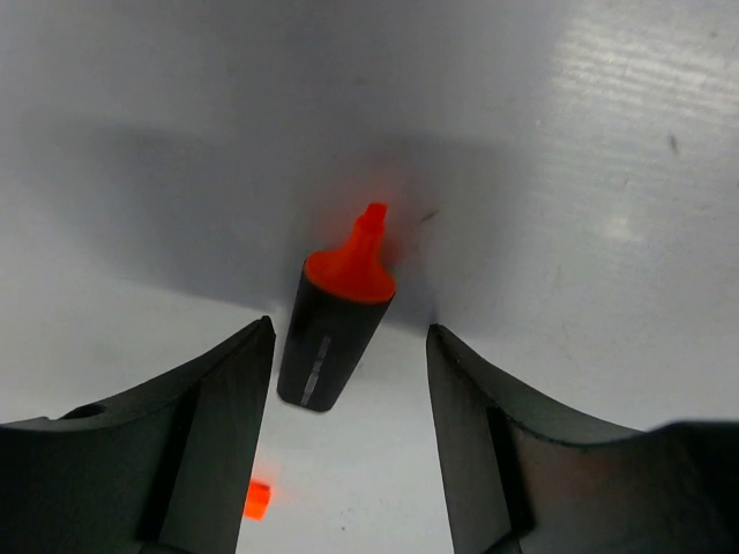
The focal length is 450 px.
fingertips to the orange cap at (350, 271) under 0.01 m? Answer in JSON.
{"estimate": false}

